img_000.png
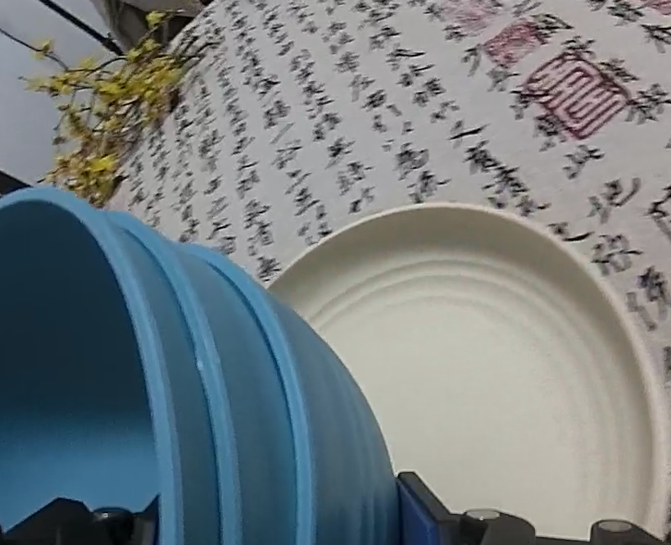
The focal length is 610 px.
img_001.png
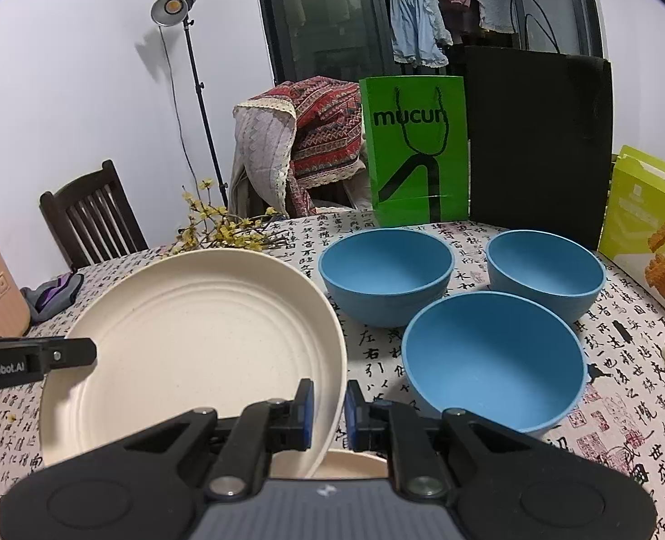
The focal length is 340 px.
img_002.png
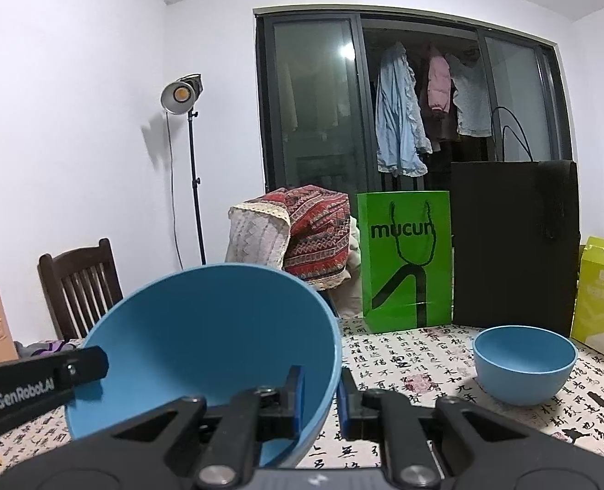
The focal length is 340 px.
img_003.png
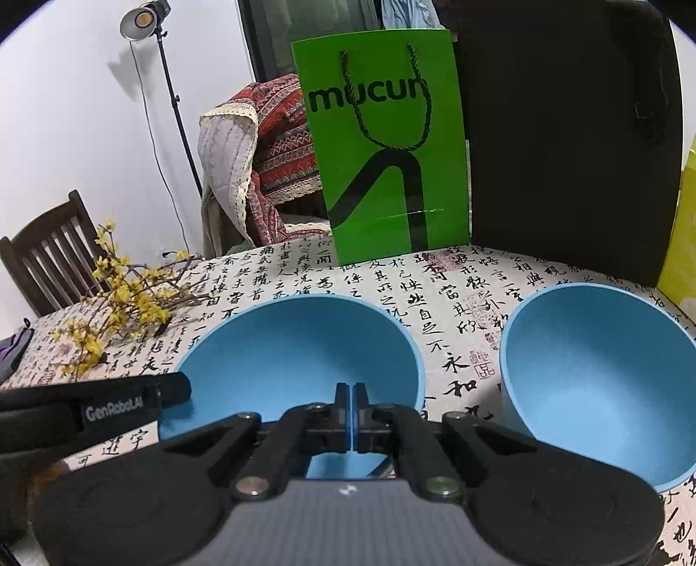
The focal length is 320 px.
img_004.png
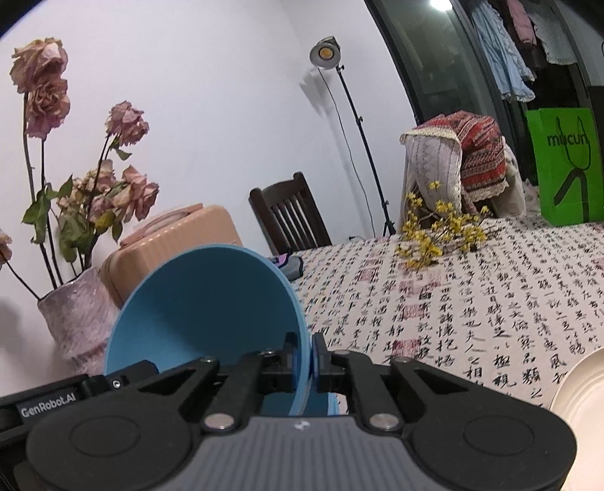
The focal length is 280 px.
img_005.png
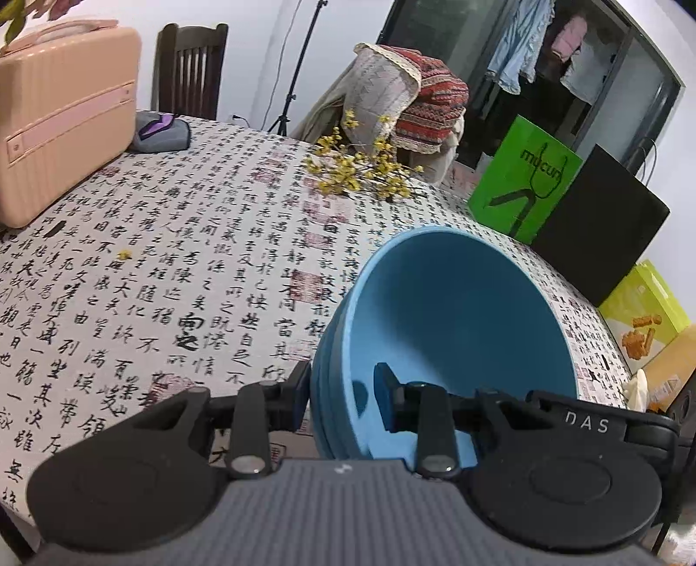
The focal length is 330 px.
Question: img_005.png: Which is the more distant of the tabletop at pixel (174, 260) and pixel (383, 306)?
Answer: the tabletop at pixel (174, 260)

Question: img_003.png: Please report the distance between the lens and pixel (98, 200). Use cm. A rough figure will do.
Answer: ~98 centimetres

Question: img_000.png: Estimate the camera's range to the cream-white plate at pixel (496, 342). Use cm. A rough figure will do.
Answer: ~22 centimetres

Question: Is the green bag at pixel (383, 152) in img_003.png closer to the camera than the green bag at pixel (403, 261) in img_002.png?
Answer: yes

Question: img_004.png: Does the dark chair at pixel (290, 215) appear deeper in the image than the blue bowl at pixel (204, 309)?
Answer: yes

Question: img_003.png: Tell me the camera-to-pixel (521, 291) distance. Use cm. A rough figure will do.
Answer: ~31 centimetres

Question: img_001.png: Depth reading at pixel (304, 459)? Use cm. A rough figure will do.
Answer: ~12 centimetres

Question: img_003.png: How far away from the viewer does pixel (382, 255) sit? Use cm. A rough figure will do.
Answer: ~41 centimetres

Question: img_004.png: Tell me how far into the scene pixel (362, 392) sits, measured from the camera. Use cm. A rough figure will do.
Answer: ~7 centimetres

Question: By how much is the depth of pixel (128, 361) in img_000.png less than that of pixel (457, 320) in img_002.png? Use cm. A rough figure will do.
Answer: 48 centimetres

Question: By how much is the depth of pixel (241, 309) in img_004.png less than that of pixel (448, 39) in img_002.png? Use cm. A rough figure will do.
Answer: 208 centimetres

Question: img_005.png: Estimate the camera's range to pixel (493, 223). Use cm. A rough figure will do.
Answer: ~73 centimetres

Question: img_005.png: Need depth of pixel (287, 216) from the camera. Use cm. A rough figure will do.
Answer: ~48 centimetres

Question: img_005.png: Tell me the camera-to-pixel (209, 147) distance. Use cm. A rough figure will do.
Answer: ~57 centimetres

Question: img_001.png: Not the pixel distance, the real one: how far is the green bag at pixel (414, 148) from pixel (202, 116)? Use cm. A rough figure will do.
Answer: ~149 centimetres

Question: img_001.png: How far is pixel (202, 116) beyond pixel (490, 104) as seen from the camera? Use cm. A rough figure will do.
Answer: ~112 centimetres

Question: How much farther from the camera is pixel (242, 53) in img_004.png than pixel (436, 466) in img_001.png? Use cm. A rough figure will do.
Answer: 100 centimetres

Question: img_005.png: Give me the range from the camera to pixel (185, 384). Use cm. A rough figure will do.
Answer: ~26 centimetres

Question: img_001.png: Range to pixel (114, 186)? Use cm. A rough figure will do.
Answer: ~110 centimetres

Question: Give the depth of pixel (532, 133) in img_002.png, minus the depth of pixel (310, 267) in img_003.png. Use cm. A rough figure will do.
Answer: 175 centimetres

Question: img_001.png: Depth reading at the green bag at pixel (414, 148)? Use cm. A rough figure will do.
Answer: ~55 centimetres

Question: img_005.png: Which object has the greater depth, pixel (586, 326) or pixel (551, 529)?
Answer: pixel (586, 326)

